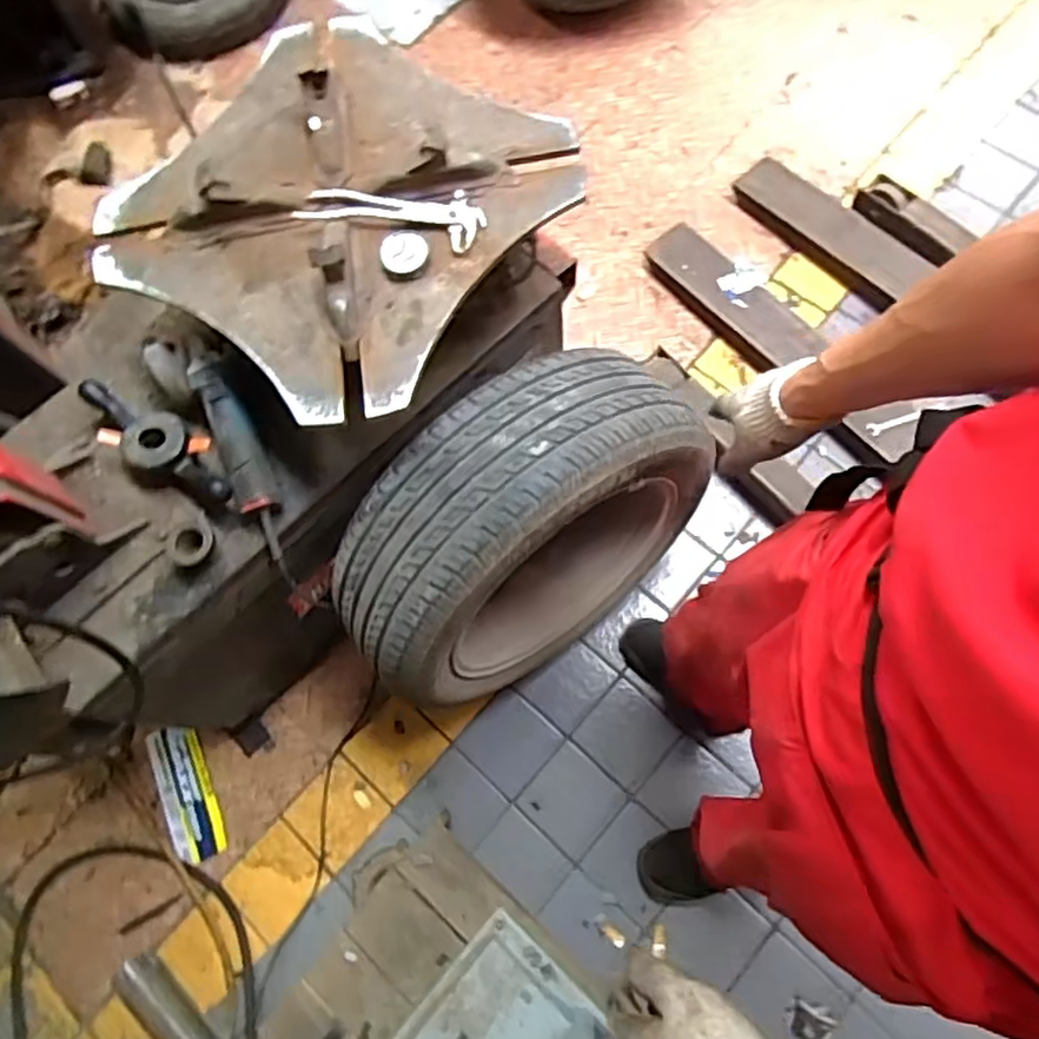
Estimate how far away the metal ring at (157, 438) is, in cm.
100.1
